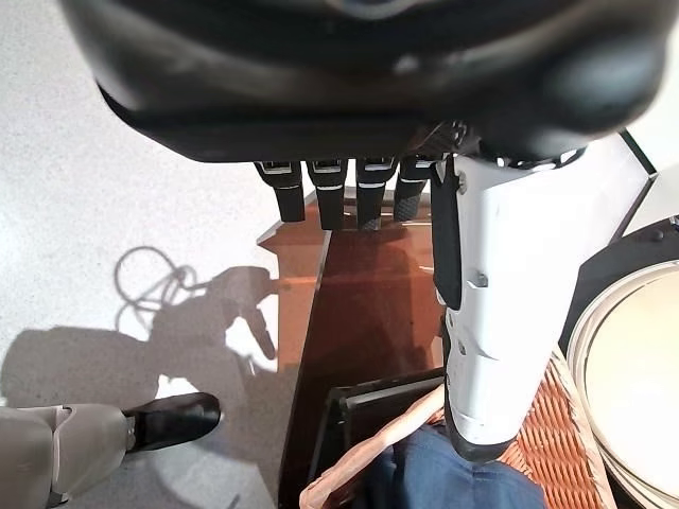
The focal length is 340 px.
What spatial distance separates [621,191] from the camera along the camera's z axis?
1067 mm

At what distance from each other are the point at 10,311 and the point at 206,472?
0.33 metres

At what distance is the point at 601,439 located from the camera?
33.8 centimetres

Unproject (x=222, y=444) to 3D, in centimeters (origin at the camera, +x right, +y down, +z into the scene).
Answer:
(-18.1, 27.7, 48.3)

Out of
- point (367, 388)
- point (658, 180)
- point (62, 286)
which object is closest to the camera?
point (367, 388)

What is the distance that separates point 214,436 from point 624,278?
1.836 feet

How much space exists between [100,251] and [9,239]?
0.11 metres

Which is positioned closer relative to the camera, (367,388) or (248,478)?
(367,388)

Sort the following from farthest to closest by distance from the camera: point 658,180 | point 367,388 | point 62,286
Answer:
1. point 658,180
2. point 62,286
3. point 367,388

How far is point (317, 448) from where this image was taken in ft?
1.11

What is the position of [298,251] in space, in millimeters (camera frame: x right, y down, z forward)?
(-92, 3, 614)

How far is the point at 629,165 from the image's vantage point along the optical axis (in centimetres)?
113.1

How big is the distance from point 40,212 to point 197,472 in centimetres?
42.2

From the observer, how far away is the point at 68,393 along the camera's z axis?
1.413 ft

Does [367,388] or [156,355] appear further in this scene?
[156,355]

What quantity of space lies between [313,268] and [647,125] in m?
1.27

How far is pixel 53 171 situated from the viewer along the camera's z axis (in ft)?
1.61

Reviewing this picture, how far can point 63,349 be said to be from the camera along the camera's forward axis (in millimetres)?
442

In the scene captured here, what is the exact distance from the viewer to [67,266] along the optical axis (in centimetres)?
46.7

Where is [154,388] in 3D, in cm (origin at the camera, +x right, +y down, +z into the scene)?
(-27.0, 19.2, 47.0)

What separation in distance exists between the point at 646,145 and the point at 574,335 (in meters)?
1.15

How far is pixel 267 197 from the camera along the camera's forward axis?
61.8 centimetres
